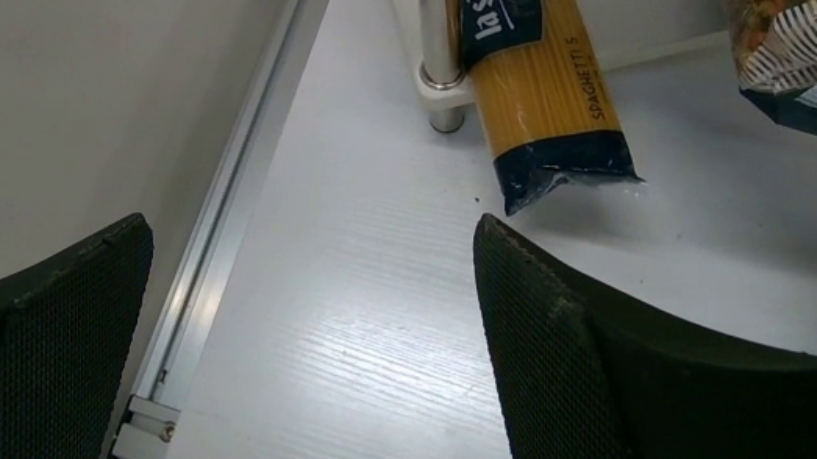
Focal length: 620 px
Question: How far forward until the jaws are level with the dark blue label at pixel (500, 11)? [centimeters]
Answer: Around 22.9 cm to go.

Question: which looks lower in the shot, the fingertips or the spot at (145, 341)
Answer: The spot at (145, 341) is lower in the shot.

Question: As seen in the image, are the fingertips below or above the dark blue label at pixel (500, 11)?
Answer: The fingertips appear below the dark blue label at pixel (500, 11) in the image.

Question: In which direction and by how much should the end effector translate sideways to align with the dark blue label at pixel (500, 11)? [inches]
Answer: Close to 4.3 in right.

